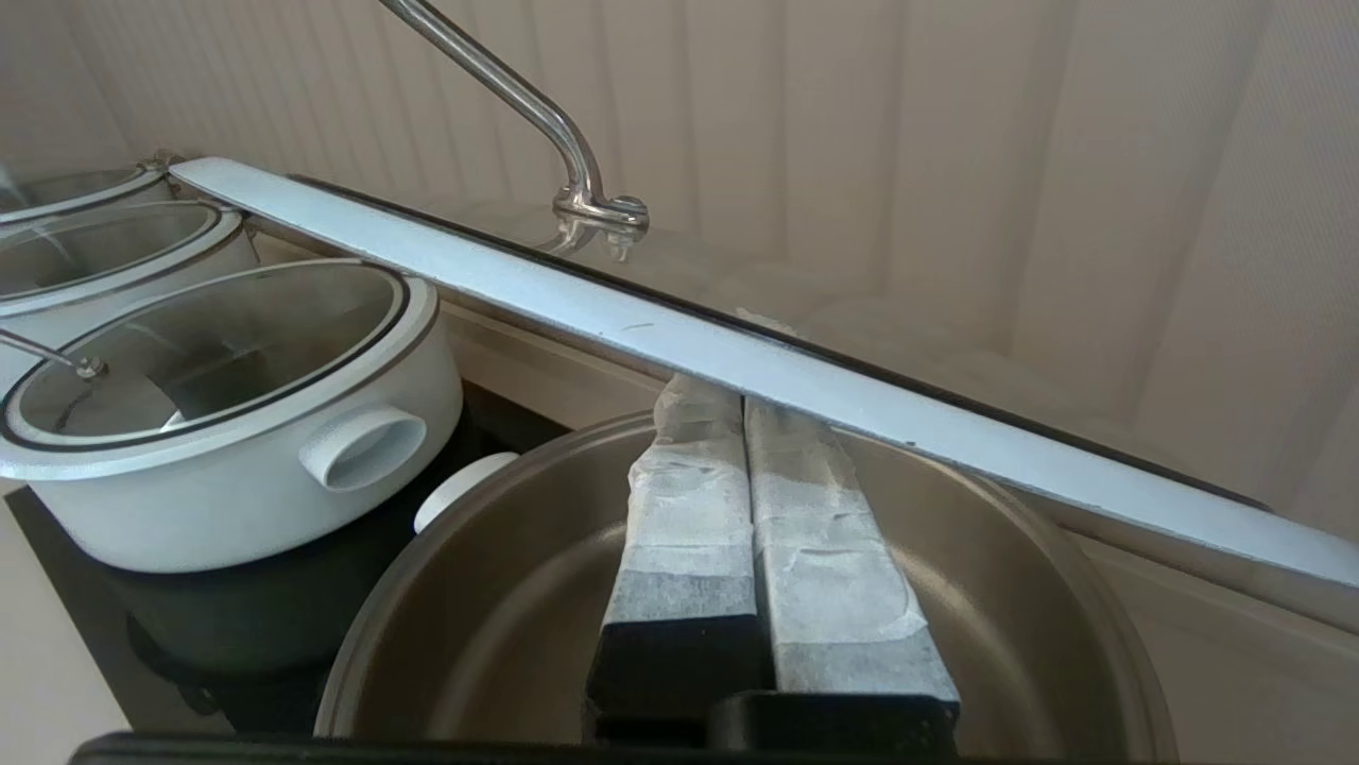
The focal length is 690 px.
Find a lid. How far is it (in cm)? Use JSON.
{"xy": [252, 333], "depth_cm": 64.4}
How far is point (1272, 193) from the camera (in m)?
0.291
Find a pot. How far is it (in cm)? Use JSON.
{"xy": [267, 410], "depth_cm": 46.0}
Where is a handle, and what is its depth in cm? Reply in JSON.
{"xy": [370, 439], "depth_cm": 49.3}
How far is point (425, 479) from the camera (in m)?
0.558
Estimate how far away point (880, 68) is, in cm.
37.0
